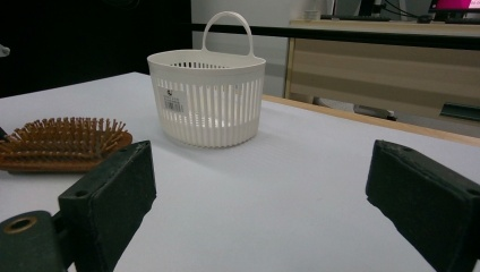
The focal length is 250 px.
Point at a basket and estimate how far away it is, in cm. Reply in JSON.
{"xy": [206, 102], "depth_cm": 27.8}
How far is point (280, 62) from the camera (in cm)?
149.7
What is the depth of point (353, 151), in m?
0.308
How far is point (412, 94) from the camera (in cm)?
121.2
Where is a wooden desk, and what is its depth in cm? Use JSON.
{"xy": [391, 62], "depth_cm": 120.6}
